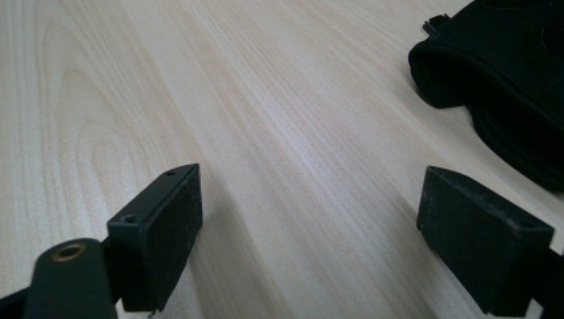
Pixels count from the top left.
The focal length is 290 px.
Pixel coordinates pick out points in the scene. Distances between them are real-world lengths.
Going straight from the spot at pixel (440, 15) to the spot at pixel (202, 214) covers 6.3 inches.
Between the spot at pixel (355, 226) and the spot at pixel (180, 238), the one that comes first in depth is the spot at pixel (180, 238).
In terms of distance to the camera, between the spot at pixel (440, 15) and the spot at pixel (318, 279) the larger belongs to the spot at pixel (440, 15).
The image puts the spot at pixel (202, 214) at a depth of 4.2 inches.
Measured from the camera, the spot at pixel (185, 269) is 3.8 inches away.
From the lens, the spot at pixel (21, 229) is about 4.1 inches away.
